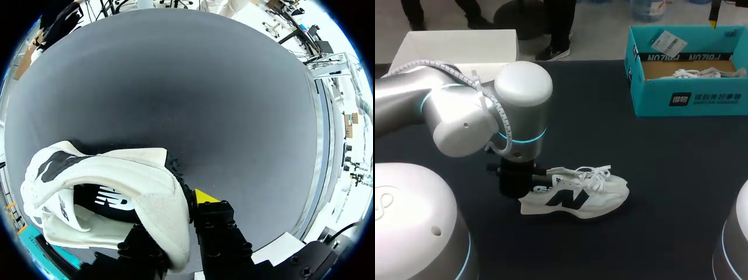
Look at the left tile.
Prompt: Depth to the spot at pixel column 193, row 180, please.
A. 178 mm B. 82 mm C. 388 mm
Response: A

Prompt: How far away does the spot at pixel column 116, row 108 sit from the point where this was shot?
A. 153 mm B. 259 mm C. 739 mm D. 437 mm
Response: A

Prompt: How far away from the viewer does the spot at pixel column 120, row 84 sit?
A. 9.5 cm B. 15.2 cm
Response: B

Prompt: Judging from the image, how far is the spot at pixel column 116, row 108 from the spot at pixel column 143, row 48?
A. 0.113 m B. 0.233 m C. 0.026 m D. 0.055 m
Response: A

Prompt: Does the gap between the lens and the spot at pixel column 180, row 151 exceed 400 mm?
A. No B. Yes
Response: A

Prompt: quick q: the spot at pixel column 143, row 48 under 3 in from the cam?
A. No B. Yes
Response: A

